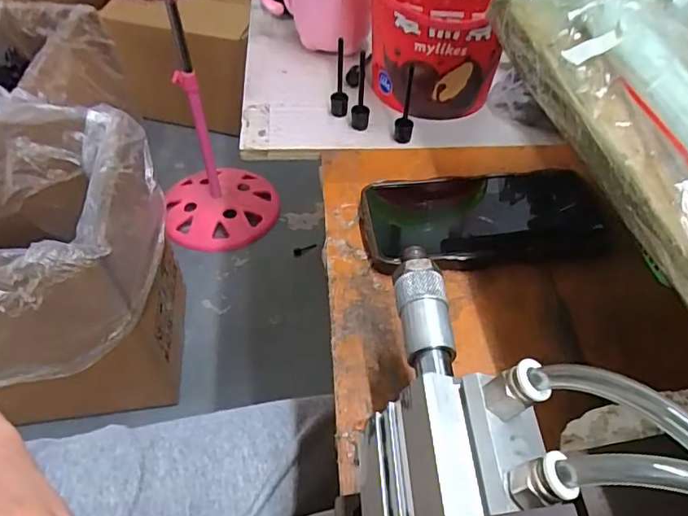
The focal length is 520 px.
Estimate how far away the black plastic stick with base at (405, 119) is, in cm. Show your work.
Endpoints: (410, 66), (401, 144)
Real span ≈ 6.4 cm
Span in the image = √((410 − 401)² + (144 − 66)²) = 79 px
Depth = focal length × real span / span in the image = 520 × 6.4 / 79 = 42.1 cm
